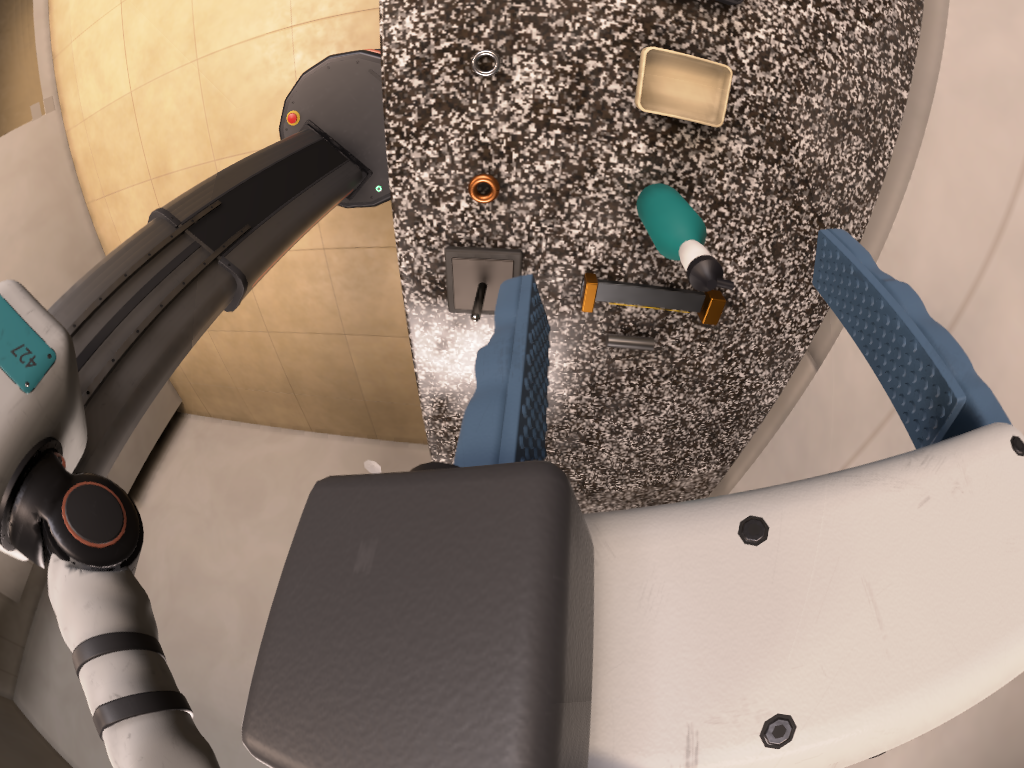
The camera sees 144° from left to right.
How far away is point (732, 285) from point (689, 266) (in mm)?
41

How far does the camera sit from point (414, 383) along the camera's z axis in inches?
78.46

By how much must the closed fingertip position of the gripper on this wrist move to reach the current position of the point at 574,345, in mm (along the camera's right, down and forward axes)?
(83, -30, 471)

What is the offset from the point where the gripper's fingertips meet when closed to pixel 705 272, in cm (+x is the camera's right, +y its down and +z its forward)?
(15.0, -6.5, 17.1)

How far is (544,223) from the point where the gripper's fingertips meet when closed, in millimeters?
379

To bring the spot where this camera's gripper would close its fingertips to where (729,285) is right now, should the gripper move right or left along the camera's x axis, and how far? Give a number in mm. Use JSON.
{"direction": "right", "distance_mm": 172}

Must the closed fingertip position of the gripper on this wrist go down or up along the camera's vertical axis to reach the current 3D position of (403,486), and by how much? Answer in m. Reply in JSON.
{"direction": "down", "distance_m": 0.039}

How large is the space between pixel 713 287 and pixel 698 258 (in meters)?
0.028

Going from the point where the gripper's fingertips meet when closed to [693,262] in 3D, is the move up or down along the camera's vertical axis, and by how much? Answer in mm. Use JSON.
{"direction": "up", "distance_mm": 75}

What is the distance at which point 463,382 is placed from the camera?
0.674 meters

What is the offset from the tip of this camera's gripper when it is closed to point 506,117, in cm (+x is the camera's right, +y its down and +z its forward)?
(-1.7, -26.3, 24.8)

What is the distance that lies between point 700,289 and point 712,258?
0.030 m

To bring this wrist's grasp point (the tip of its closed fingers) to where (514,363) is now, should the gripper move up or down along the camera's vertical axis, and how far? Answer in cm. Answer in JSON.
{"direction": "down", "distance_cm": 2.3}

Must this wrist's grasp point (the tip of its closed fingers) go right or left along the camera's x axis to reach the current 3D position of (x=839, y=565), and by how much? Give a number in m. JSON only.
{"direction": "right", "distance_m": 0.030}

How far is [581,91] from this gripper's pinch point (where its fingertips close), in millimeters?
365

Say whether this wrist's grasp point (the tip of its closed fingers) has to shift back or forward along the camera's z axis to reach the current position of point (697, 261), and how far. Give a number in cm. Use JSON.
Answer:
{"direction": "forward", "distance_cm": 17.4}

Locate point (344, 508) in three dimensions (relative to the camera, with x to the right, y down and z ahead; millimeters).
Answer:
(-18, 13, 40)

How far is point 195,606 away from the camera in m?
1.467

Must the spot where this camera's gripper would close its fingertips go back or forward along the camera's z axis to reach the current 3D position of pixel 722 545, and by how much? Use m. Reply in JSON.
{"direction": "back", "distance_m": 0.089}

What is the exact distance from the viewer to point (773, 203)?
1.353 ft
